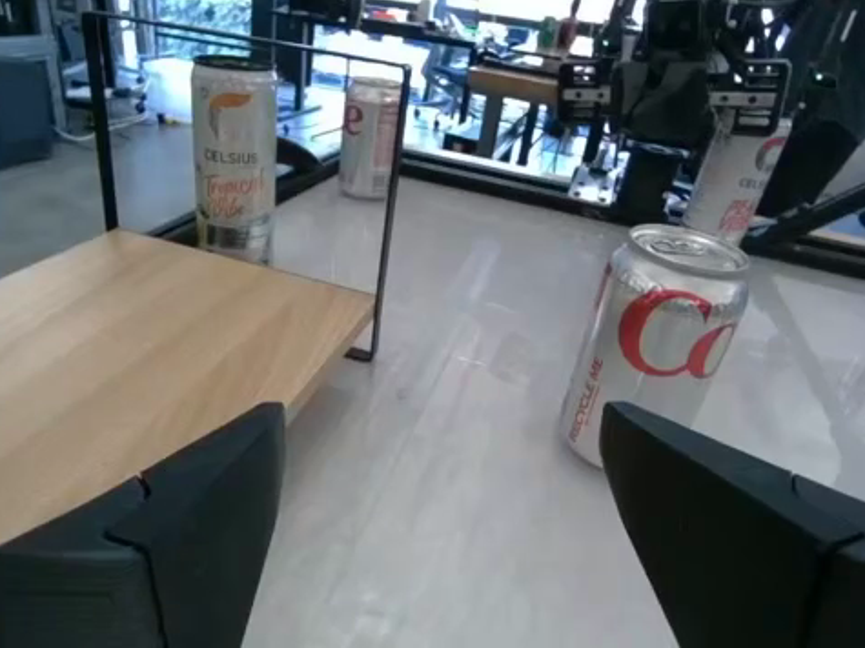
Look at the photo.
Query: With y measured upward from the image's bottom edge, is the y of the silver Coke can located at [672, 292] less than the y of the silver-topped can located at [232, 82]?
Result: yes
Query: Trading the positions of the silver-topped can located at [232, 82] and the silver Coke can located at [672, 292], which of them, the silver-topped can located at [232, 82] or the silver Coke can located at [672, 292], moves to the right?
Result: the silver-topped can
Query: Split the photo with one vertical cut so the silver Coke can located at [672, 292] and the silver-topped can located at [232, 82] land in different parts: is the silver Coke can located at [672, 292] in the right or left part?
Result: right
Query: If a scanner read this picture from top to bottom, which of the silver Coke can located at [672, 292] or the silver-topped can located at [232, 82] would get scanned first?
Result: the silver-topped can
